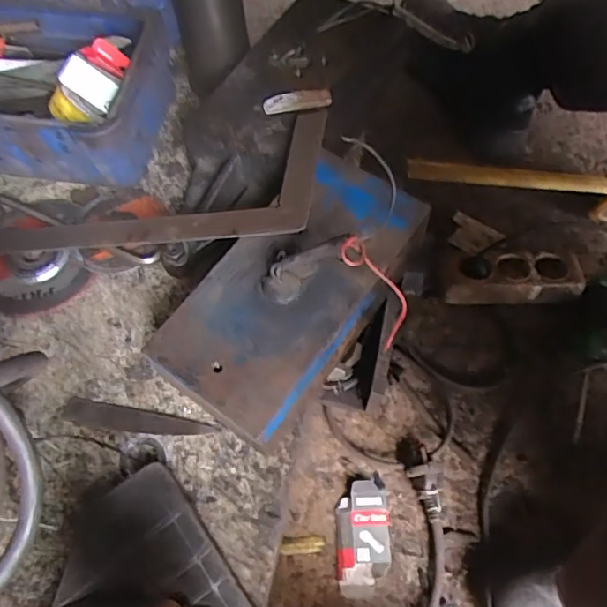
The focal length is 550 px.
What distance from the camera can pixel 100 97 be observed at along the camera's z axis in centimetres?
36.4

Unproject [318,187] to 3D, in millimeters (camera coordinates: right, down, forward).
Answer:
(9, -68, 323)

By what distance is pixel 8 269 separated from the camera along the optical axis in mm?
363

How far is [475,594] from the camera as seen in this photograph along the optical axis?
1.770 feet

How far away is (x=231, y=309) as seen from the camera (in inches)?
11.65

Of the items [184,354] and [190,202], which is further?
[190,202]

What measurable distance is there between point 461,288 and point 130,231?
42.9cm

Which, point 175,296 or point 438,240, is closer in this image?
point 175,296

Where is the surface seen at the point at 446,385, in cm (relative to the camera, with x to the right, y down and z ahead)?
(16.5, 9.4, 63.3)

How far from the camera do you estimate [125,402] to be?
33.1cm

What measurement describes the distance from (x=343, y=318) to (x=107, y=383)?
0.506 ft

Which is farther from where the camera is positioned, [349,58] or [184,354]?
[349,58]

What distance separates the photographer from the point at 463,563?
1.803ft

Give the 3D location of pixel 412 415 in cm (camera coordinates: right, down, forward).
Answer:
(12.3, 12.6, 62.1)

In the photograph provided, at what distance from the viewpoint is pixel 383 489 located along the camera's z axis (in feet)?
1.929

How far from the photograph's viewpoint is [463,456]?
0.598 m

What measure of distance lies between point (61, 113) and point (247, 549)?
290mm

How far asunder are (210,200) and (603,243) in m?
0.560

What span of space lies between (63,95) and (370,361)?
0.264 m

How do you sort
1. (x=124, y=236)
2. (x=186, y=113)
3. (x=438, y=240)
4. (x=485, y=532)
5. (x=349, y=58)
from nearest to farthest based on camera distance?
(x=124, y=236)
(x=349, y=58)
(x=186, y=113)
(x=485, y=532)
(x=438, y=240)

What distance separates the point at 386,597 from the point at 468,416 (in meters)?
0.206

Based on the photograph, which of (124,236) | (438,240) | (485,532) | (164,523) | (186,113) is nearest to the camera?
(164,523)

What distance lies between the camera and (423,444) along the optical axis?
1.997ft
